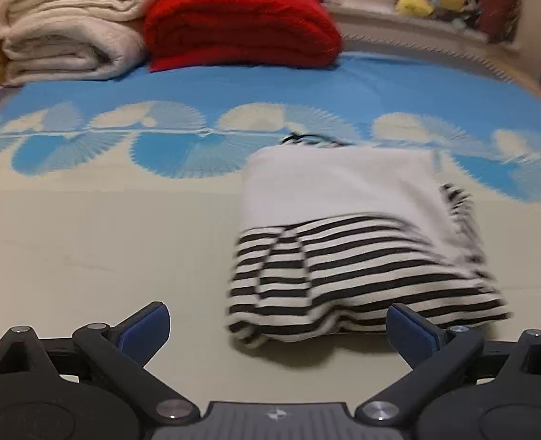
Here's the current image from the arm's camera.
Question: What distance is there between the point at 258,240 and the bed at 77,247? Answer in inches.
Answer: 10.0 in

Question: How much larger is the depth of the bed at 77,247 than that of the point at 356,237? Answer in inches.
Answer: 3.7 in

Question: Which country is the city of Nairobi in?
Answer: Kenya

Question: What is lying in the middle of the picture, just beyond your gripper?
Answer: A folded garment with black and white stripes

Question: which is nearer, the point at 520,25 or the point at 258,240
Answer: the point at 258,240

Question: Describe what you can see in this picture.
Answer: A folded white garment with black stripes lies on a pale sheet with a blue patterned band, with folded red and cream fabrics behind it and two black gripper fingers with blue pads in front.

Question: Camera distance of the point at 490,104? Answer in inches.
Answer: 33.5 in

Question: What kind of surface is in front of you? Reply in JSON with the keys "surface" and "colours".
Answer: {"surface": "a flat surface covered with a patterned sheet", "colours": ["cream", "blue"]}

